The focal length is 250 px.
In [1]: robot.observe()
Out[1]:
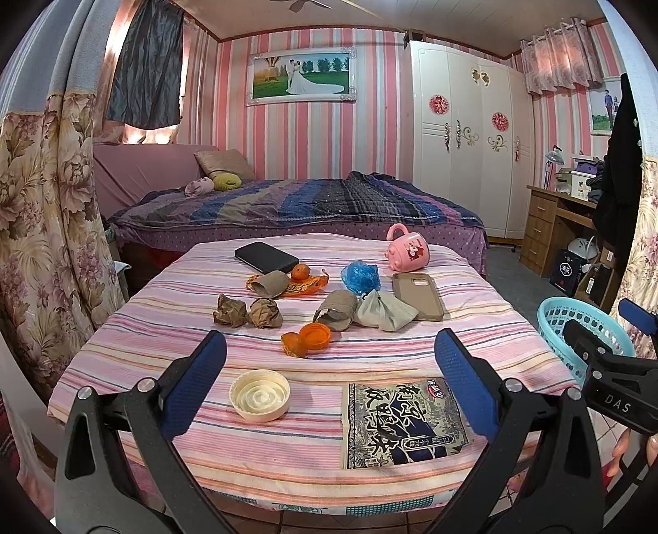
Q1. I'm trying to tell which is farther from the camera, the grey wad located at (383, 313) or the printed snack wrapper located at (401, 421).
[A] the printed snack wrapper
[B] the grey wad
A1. B

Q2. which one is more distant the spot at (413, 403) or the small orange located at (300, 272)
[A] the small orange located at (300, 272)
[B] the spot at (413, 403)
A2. A

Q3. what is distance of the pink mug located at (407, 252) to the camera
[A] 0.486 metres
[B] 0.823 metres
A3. A

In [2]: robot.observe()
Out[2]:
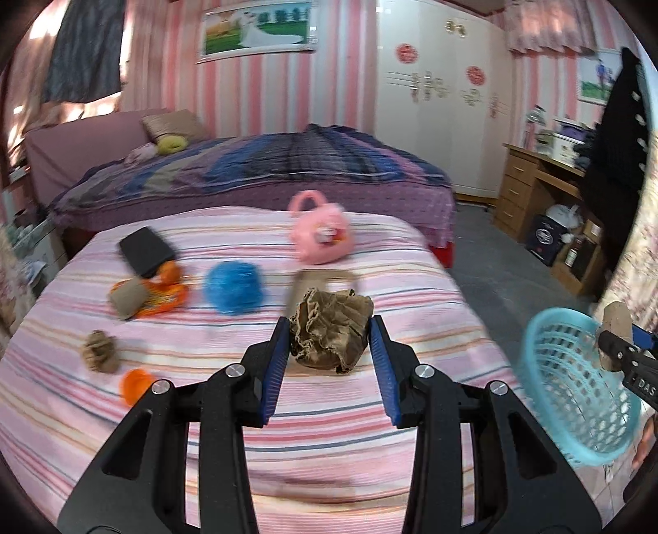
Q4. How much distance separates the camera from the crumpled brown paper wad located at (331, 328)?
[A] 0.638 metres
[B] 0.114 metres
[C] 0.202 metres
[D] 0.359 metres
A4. B

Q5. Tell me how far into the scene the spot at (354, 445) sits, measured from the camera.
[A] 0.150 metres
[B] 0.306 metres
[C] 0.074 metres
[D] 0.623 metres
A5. A

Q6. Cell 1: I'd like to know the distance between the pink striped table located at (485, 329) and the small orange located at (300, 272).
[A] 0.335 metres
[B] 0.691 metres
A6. A

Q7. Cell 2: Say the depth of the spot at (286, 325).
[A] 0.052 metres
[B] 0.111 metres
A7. B

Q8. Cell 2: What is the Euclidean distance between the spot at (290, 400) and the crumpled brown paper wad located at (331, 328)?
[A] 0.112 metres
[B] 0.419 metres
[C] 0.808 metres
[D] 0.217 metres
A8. A

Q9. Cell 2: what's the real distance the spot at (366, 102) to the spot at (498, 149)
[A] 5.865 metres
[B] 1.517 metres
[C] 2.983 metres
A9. B

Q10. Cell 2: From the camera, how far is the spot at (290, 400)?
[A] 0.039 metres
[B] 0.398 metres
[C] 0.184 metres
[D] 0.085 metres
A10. C

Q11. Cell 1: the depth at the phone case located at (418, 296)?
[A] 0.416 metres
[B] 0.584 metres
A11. A

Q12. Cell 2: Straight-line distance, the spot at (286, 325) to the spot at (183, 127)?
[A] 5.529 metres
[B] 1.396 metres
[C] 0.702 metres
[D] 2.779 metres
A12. D

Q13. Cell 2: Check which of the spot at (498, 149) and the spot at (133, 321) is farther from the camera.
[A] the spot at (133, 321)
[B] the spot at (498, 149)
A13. B

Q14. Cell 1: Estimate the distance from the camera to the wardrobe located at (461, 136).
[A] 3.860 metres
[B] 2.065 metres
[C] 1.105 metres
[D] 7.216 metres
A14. B

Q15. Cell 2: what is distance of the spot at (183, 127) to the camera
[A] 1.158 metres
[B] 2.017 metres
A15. B

